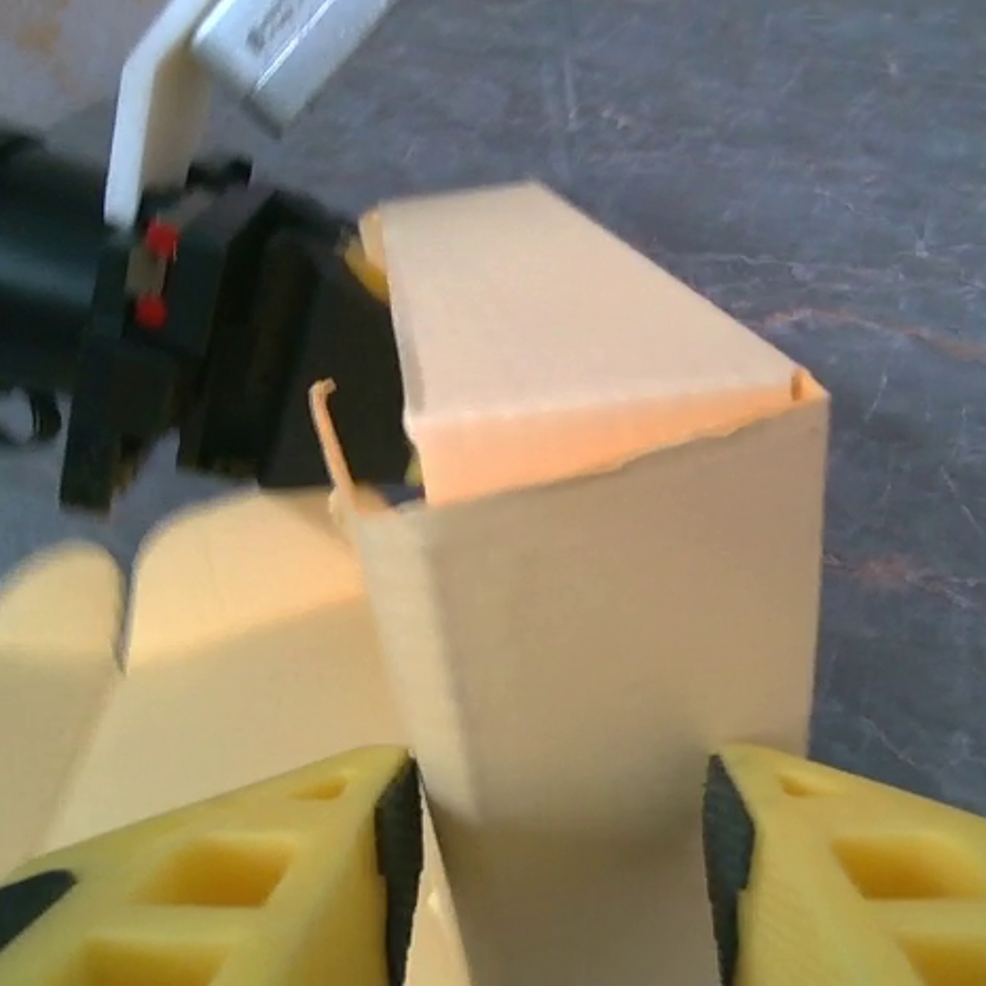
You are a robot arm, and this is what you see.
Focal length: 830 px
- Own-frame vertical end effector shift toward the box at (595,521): up
